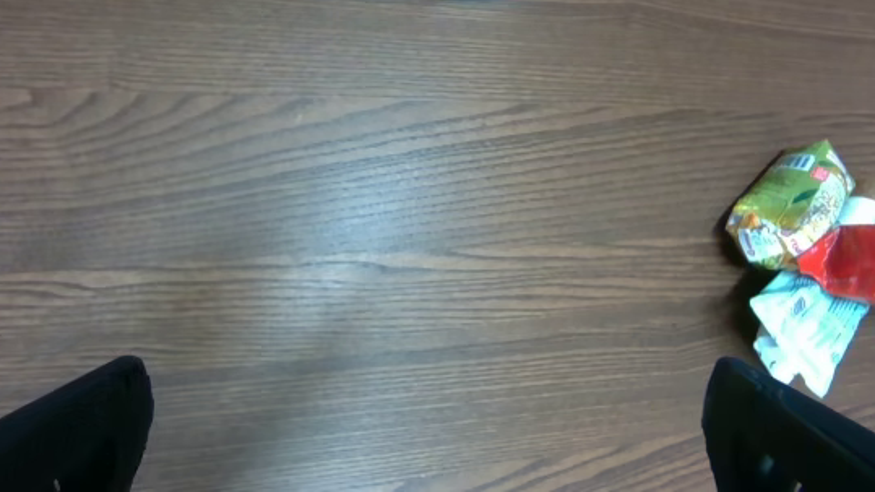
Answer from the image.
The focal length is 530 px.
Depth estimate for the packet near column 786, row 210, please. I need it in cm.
I'd say 44.7 cm.

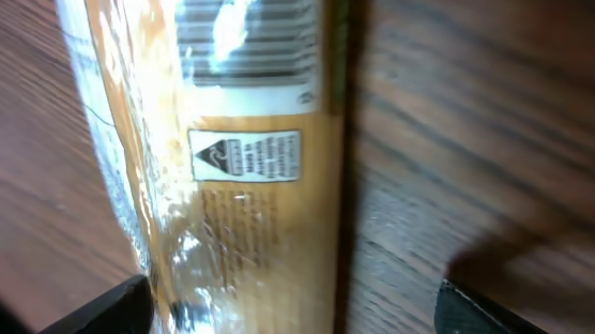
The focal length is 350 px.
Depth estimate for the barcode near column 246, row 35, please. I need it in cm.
I'd say 6.4 cm.

